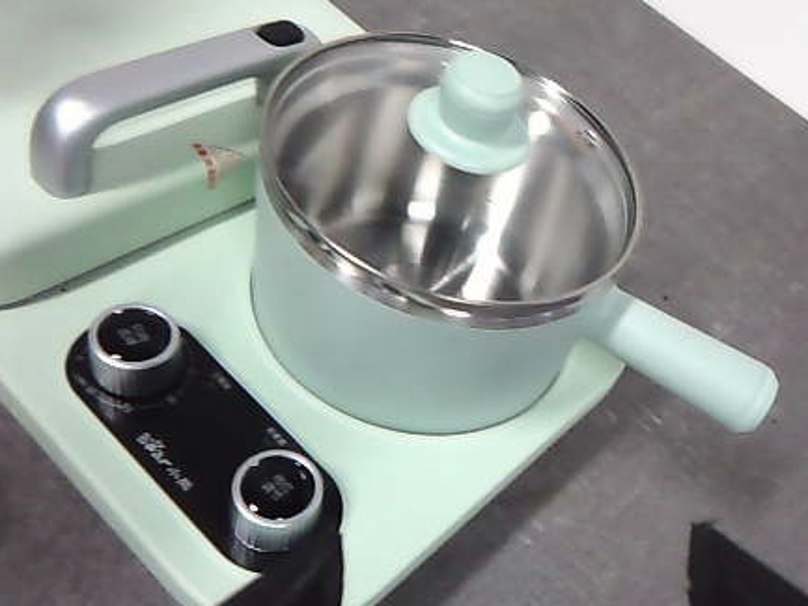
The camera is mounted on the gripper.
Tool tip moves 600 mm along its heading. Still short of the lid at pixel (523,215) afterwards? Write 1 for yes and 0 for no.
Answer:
0
